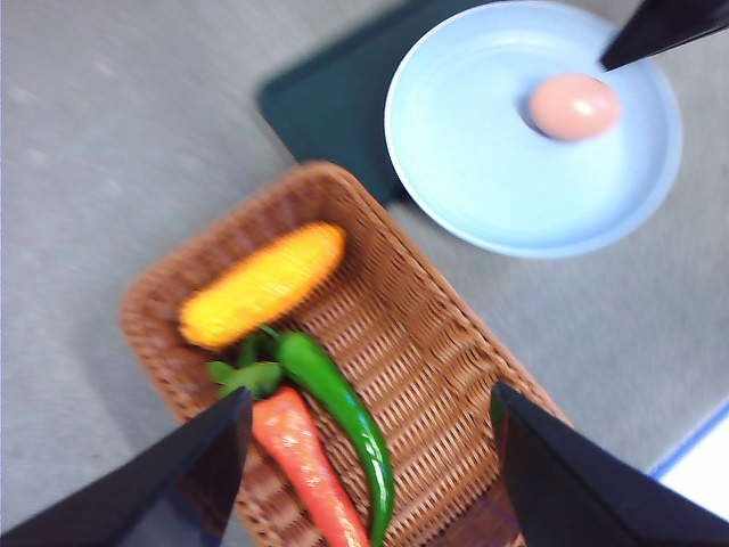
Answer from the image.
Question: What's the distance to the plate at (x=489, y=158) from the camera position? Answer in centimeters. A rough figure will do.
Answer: about 44 cm

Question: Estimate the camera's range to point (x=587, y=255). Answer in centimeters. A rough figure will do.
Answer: about 43 cm

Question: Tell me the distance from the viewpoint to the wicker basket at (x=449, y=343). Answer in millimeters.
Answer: about 372 mm

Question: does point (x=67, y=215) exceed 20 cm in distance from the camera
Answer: yes

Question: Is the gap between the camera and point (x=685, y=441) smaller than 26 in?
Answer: yes

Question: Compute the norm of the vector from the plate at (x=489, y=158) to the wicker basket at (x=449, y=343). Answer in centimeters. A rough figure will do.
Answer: about 17 cm

